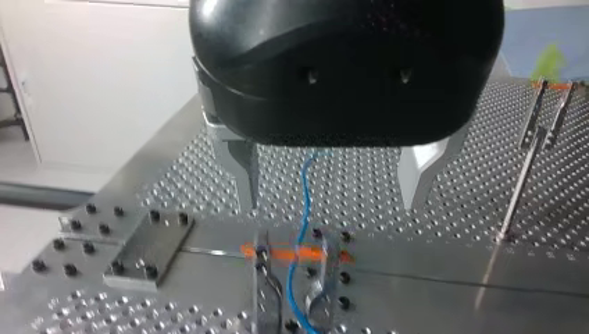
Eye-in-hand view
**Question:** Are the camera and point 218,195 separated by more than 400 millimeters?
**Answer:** yes

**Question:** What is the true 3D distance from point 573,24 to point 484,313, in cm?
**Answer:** 124 centimeters

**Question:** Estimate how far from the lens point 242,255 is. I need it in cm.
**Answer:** 40 centimeters

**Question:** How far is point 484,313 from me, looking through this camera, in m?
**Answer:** 0.36 meters

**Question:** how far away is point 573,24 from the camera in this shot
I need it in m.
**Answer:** 1.25 meters

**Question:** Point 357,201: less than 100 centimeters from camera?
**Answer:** yes

